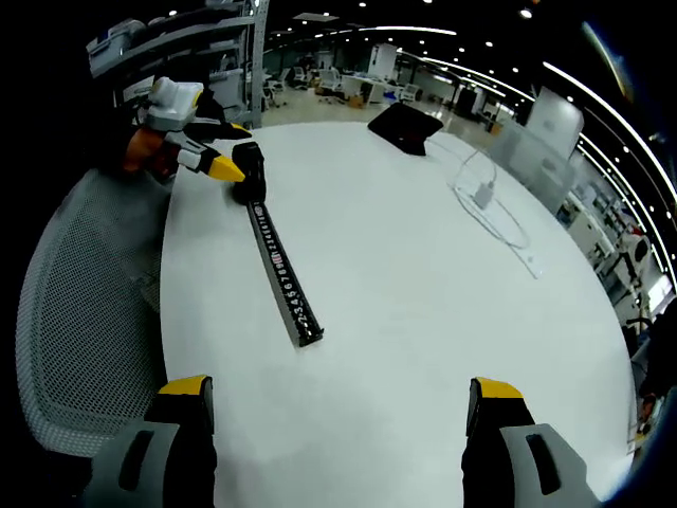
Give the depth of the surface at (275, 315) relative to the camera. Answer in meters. 0.213 meters
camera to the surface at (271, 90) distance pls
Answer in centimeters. 318.3 centimeters
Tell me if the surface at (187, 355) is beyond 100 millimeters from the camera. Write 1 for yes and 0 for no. 1
